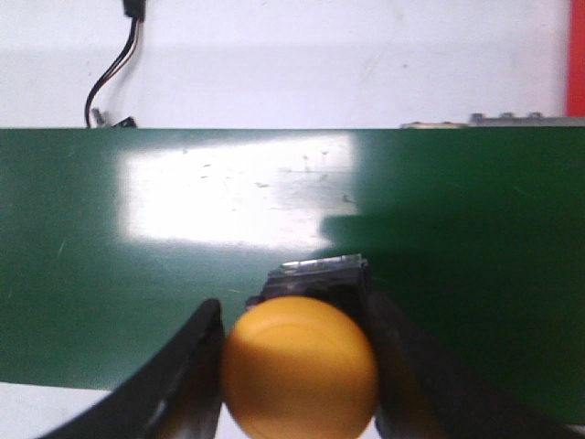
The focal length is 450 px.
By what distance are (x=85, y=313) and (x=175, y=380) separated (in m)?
0.206

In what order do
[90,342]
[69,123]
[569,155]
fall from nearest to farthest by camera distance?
1. [569,155]
2. [90,342]
3. [69,123]

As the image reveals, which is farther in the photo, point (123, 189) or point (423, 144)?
point (123, 189)

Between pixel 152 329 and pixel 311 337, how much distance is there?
0.179 metres

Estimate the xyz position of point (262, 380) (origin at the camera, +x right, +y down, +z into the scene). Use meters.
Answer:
(-0.006, 0.036, 0.096)

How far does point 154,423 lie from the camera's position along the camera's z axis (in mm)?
65

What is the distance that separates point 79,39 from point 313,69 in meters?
0.178

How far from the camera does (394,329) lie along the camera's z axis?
92 millimetres

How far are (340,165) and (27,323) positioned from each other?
0.200 metres

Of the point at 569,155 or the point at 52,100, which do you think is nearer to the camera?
the point at 569,155

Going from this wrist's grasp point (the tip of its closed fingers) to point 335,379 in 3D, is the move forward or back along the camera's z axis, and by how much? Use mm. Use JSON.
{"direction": "back", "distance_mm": 23}

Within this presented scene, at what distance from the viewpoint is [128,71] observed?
333 mm

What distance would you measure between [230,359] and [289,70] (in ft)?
0.832

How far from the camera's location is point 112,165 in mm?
257

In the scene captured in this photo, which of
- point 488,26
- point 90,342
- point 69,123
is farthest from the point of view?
point 69,123

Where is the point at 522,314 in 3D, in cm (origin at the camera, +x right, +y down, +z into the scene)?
(11.5, 5.2, 22.4)

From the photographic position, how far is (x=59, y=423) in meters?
0.332

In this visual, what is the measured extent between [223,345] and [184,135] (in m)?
0.172

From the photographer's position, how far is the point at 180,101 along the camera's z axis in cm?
32.7

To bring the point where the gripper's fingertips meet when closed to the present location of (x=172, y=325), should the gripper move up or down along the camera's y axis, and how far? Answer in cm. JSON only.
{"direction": "down", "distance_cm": 3.2}

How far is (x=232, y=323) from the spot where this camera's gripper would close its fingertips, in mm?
136

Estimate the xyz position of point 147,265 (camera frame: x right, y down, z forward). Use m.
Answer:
(-0.079, 0.032, 0.252)

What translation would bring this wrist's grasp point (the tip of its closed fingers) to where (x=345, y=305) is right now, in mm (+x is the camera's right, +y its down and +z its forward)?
(12, -5, 7)

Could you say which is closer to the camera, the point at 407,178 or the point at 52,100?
the point at 407,178

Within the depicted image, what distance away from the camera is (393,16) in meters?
0.308

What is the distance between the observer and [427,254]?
0.759 feet

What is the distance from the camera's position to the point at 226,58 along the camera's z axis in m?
0.323
